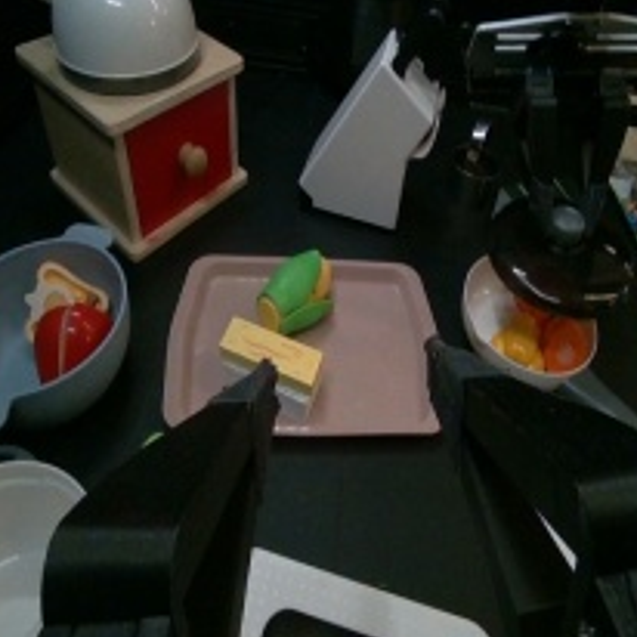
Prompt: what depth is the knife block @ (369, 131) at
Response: 48.3 centimetres

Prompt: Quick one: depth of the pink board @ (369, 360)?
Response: 43.4 centimetres

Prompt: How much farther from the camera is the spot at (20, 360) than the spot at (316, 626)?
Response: 11.4 centimetres

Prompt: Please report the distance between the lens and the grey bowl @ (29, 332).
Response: 39.2 centimetres

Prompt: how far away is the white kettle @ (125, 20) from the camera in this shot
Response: 41.1 centimetres

